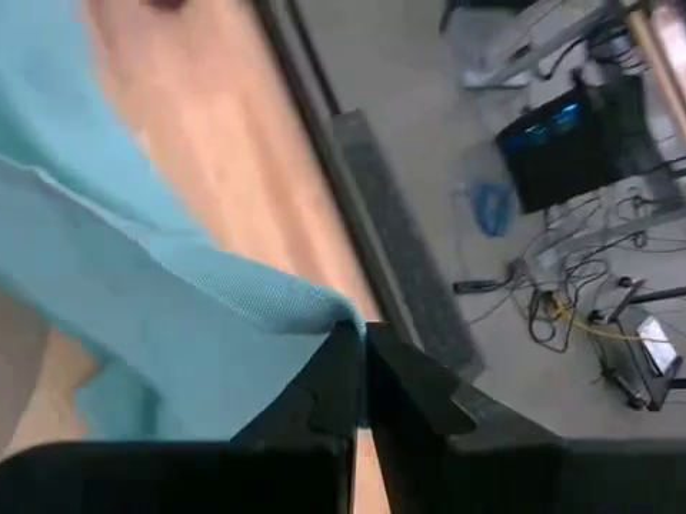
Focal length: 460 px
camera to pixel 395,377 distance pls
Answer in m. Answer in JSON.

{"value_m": 0.08}

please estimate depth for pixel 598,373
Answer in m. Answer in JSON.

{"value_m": 2.52}

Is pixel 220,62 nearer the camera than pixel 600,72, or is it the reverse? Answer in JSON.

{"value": "pixel 220,62"}

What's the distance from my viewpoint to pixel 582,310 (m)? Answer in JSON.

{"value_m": 2.56}

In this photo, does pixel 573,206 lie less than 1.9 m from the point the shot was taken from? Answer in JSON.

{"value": false}

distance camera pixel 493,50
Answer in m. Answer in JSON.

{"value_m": 2.84}

